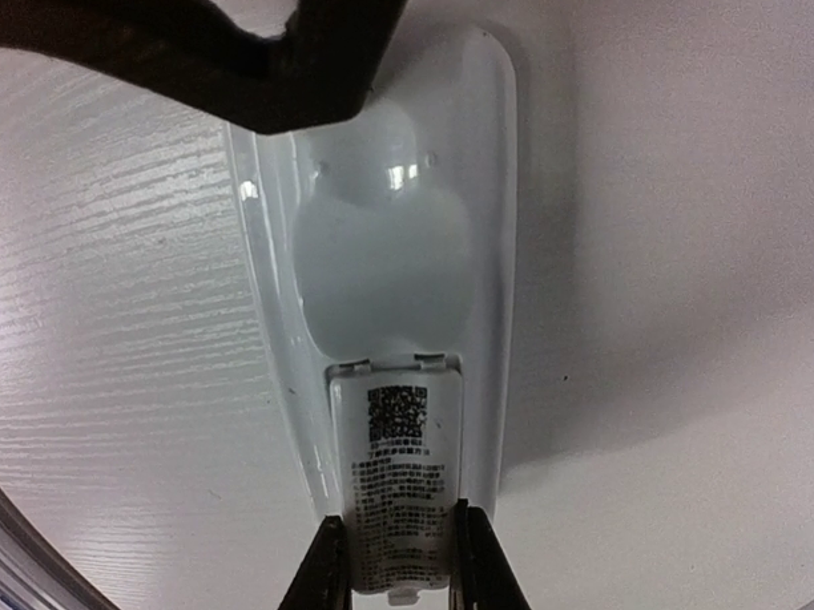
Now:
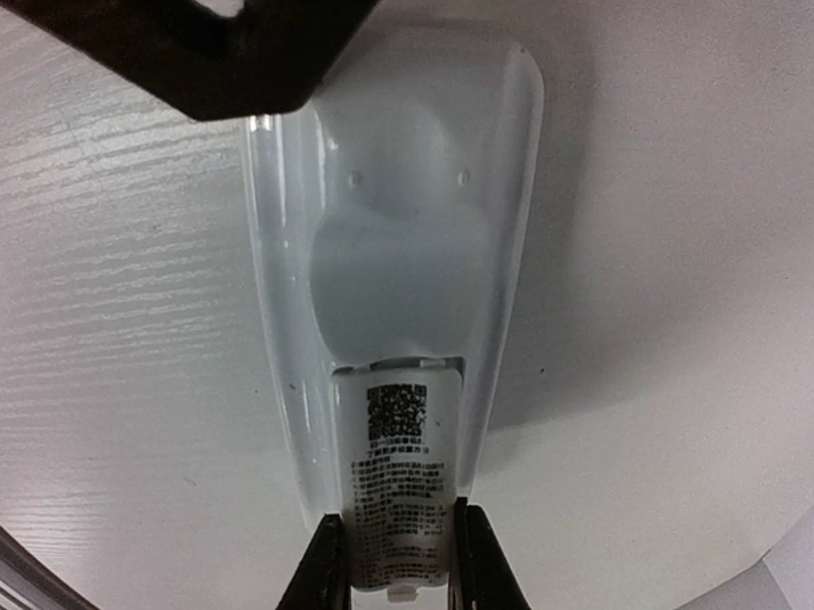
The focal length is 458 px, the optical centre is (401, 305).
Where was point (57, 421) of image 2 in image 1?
[89, 430]
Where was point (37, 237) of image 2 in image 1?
[62, 254]
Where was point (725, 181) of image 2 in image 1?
[744, 159]
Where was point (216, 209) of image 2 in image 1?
[213, 221]
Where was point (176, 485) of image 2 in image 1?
[201, 497]
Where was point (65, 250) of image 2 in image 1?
[87, 266]
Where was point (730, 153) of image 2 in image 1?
[745, 128]
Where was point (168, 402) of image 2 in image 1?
[186, 411]
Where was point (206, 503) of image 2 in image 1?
[232, 516]
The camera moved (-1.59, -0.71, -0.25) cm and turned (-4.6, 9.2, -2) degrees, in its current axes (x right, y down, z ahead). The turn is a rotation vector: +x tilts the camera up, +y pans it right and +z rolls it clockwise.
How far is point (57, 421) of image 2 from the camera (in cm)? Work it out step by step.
In image 1: (89, 430)
Lens distortion: too large to triangulate
Estimated depth ≈ 10.2 cm
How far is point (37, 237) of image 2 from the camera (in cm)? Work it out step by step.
In image 1: (62, 254)
Lens distortion: too large to triangulate
Estimated depth ≈ 7.5 cm
